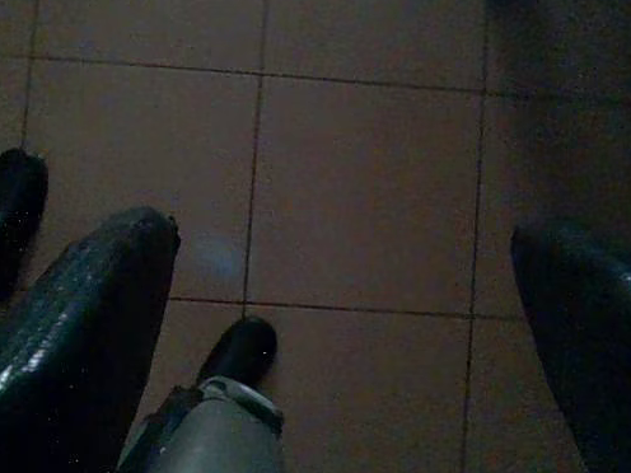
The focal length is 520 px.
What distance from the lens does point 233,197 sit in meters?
0.654

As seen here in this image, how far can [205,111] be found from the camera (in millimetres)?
645

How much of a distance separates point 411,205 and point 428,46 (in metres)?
0.210

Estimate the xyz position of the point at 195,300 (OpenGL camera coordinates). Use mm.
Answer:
(-154, -81, -662)

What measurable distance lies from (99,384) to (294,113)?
0.610m

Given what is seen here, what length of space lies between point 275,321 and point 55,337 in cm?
60.9

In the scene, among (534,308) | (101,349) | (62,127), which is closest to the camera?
(101,349)

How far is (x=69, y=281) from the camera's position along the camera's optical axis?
67mm

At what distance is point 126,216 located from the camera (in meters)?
0.086

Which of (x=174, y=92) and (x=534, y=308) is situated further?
(x=174, y=92)

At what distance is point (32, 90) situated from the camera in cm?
63.4

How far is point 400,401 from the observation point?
0.660 metres

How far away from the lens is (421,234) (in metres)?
0.655

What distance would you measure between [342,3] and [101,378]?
0.673 m

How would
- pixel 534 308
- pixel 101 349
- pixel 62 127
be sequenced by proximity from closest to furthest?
pixel 101 349 < pixel 534 308 < pixel 62 127

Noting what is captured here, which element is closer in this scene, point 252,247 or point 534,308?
point 534,308

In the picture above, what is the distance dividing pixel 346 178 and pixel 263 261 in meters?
0.148

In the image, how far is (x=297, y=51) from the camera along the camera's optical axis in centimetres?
65.4

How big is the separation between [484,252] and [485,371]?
14.9 centimetres

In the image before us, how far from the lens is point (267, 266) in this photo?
66.0 cm

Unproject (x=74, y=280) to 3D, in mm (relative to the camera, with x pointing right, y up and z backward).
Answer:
(-32, -6, -68)

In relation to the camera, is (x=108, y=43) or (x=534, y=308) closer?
(x=534, y=308)

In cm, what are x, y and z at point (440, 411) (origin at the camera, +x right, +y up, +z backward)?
(15.4, -21.5, -66.2)
